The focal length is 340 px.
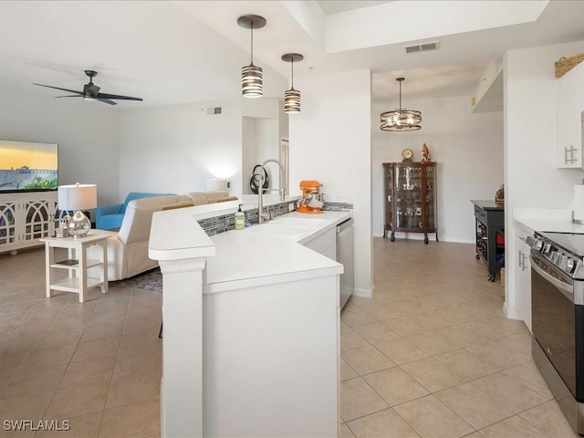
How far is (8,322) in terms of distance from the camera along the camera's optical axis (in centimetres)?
298

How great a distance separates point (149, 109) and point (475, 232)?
744cm

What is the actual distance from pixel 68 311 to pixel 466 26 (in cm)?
423

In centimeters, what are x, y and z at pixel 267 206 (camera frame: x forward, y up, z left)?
(304, 11, 21)

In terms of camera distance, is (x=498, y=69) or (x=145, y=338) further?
(x=498, y=69)

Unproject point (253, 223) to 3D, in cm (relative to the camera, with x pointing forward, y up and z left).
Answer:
(277, -3, 31)

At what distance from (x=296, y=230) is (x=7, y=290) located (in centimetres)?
359

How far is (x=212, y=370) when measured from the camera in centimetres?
126

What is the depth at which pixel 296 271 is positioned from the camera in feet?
4.47

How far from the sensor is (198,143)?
769 centimetres

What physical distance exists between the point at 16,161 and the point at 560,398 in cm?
766

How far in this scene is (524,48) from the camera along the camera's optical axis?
117 inches

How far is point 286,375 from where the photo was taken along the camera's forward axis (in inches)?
52.9

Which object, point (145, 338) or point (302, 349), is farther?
point (145, 338)

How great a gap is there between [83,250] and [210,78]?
3647mm

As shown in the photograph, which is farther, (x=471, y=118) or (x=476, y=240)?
(x=471, y=118)

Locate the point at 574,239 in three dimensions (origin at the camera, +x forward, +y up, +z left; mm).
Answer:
(1979, -118, -1628)

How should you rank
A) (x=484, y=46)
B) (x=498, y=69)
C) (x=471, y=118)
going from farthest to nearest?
(x=471, y=118) > (x=498, y=69) > (x=484, y=46)

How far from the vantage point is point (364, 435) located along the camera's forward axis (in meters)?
1.67

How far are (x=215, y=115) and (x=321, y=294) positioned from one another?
6817mm

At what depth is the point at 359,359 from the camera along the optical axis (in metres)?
2.38

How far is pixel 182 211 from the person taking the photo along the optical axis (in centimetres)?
232

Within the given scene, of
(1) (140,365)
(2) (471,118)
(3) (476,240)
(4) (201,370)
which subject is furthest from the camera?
(2) (471,118)
